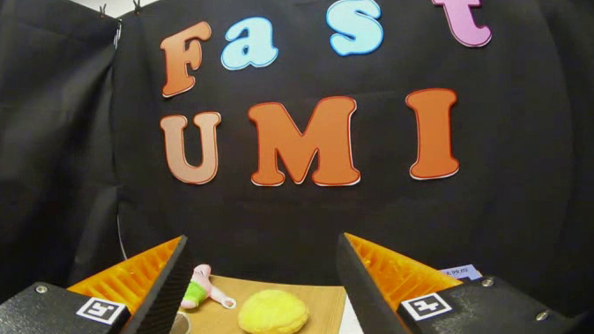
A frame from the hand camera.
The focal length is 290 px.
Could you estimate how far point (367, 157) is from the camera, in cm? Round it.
89cm
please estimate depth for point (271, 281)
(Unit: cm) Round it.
101cm
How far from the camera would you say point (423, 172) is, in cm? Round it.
84cm
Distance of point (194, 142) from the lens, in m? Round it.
1.09m
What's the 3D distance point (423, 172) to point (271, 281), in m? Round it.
0.69m
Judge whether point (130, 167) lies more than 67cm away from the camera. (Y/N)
Y
